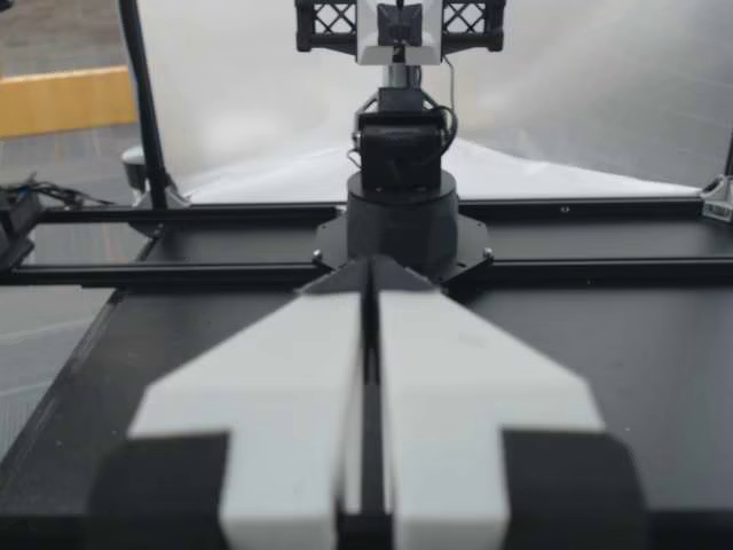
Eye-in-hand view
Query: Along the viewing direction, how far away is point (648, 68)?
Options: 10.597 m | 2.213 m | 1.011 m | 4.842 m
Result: 1.011 m
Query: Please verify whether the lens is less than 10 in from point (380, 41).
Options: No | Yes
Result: No
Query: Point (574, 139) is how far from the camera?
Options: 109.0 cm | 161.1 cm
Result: 109.0 cm
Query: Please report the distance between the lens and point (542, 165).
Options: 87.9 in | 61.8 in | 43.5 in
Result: 43.5 in
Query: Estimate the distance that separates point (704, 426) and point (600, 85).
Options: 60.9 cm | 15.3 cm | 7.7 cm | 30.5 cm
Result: 60.9 cm
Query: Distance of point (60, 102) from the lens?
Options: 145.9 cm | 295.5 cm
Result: 295.5 cm
